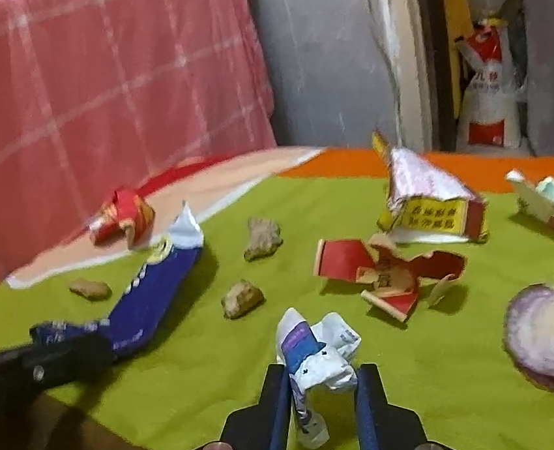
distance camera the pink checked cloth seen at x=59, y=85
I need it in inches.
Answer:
It's 12.7 inches away.
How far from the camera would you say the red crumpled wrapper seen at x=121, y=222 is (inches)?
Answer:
Close to 9.9 inches.
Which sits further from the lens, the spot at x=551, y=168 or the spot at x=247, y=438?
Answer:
The spot at x=551, y=168 is more distant.
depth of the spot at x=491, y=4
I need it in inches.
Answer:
Depth: 47.7 inches.
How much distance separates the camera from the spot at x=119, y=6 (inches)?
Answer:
Close to 14.5 inches.
